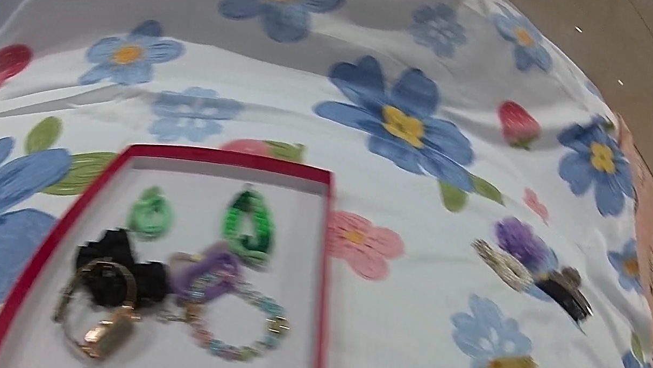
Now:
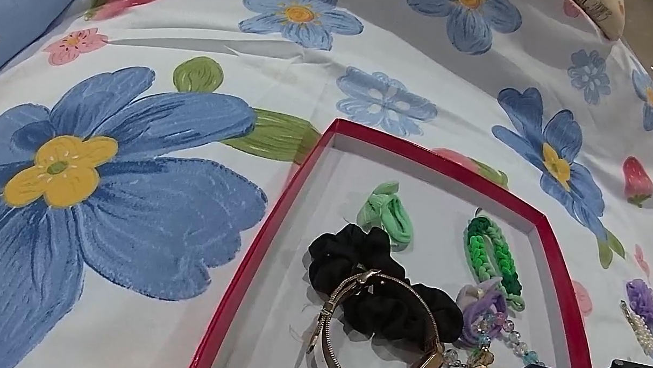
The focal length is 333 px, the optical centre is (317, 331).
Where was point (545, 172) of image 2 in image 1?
[380, 134]
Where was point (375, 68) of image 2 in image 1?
[190, 84]
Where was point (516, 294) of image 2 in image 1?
[260, 251]
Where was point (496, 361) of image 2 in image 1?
[221, 313]
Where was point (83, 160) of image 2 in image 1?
out of view
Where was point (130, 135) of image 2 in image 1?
out of view
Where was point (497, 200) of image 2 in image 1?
[278, 171]
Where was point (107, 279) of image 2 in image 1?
out of view
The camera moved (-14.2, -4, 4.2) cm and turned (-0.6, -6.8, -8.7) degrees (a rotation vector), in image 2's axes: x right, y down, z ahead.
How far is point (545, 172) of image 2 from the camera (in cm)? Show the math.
In image 1: (380, 134)
Lens distortion: too large to triangulate
Depth ~ 34.8 cm
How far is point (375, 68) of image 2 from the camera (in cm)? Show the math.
In image 1: (190, 84)
Lens distortion: too large to triangulate
Depth ~ 28.6 cm
